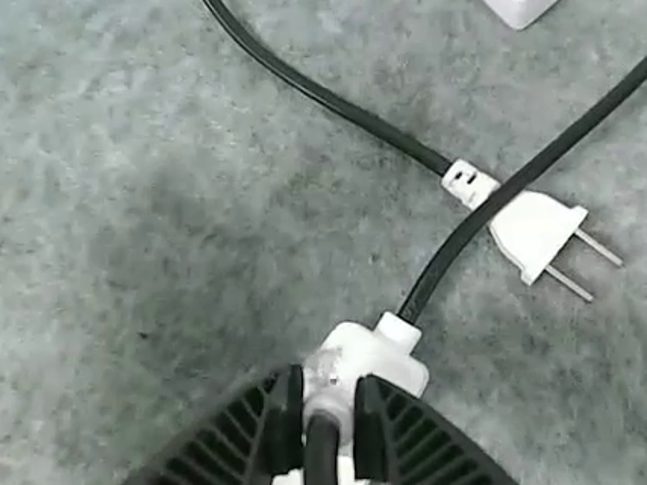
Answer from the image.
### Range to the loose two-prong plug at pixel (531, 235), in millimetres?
roughly 181 mm

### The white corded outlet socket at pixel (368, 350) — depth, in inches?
roughly 7.0 in

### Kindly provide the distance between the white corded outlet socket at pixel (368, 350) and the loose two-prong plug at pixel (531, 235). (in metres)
roughly 0.054 m

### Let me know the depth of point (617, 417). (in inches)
roughly 7.0 in

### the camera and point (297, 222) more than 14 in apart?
nope

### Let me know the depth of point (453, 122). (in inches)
roughly 8.1 in

